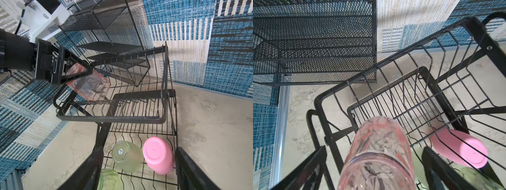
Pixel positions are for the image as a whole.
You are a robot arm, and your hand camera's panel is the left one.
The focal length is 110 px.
* **fingertip distance (the inverted pink cup at (158, 156)):** 7.1 inches
* **the frosted yellow-green cup at (126, 156) horizontal offset from tool tip:** 1.1 inches left
* **the translucent reddish-pink cup at (90, 85) side relative to gripper (left/right):** left
* **gripper approach distance the translucent reddish-pink cup at (90, 85):** 7.9 inches
* **the frosted yellow-green cup at (126, 156) depth (from camera):** 10.8 inches
* **the frosted yellow-green cup at (126, 156) offset above or below gripper aim (wrist camera):** 6.8 inches down
